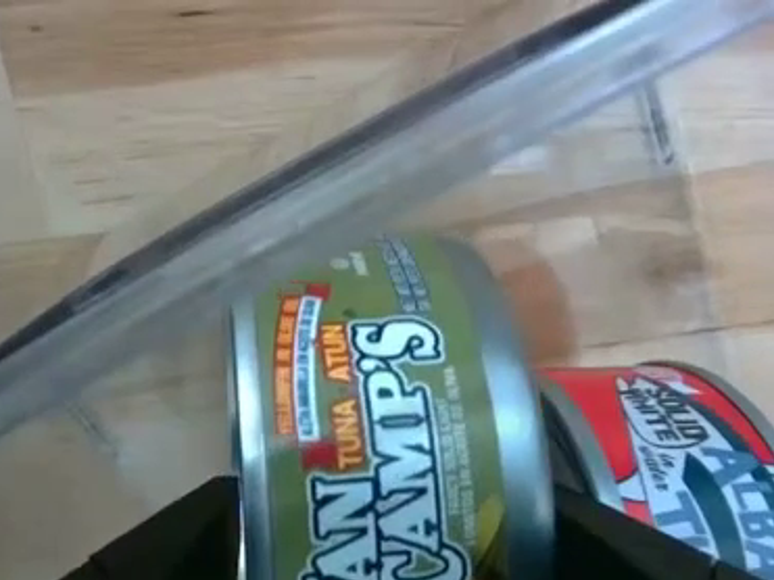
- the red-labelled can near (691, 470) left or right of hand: Right
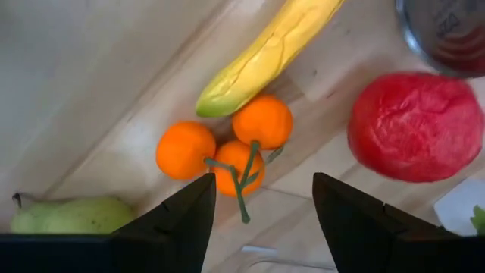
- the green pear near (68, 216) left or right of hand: Left
